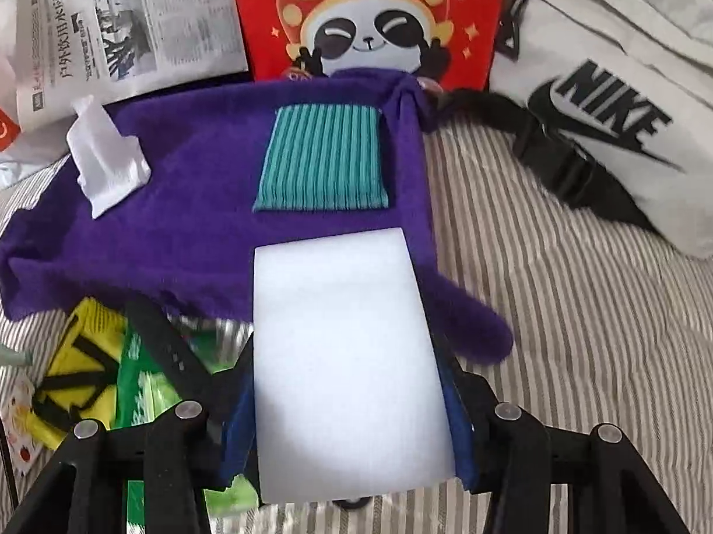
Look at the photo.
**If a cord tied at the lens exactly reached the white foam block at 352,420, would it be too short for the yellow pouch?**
Yes.

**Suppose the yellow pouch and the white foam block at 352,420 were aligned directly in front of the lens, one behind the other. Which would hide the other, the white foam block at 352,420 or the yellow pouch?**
The white foam block.

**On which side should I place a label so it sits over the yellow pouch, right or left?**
Left.

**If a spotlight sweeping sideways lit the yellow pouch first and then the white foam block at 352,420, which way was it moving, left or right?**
Right.

